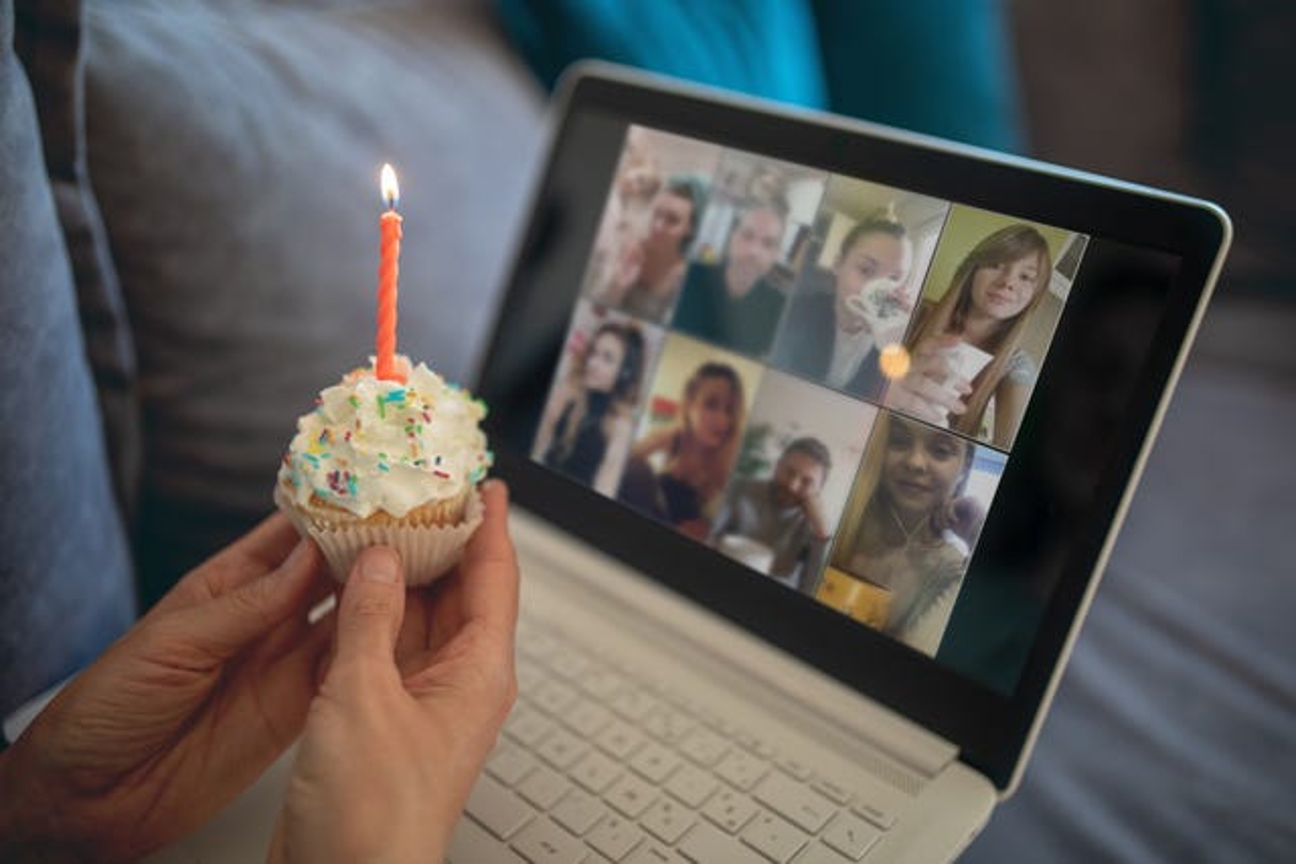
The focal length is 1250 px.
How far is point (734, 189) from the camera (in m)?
0.474
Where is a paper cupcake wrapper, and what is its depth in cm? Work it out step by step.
Position in the image: (399, 537)
Opposite edges: (298, 533), (464, 545)
Apparent span = √((464 - 298)² + (545 - 533)²) = 166 px
True span ≈ 5.6 cm
Depth = focal length × true span / apparent span = 1250 × 5.6 / 166 = 42.2 cm
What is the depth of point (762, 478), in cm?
45.9
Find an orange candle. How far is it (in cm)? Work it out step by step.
Position in the image: (389, 280)
Opposite edges: (387, 379), (389, 166)
Apparent span = √((389 - 387)² + (379 - 166)²) = 213 px
True span ≈ 6.7 cm
Depth = focal length × true span / apparent span = 1250 × 6.7 / 213 = 39.3 cm
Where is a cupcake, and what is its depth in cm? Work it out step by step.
Position in the image: (387, 470)
Opposite edges: (292, 521), (484, 415)
Apparent span = √((484 - 292)² + (521 - 415)²) = 219 px
True span ≈ 7.1 cm
Depth = focal length × true span / apparent span = 1250 × 7.1 / 219 = 40.5 cm
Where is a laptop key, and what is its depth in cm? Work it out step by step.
Position in the image: (794, 802)
Opposite edges: (760, 784), (829, 818)
Apparent span = √((829 - 760)² + (818 - 784)²) = 77 px
True span ≈ 2.6 cm
Depth = focal length × true span / apparent span = 1250 × 2.6 / 77 = 42.2 cm
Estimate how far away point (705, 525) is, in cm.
47.6
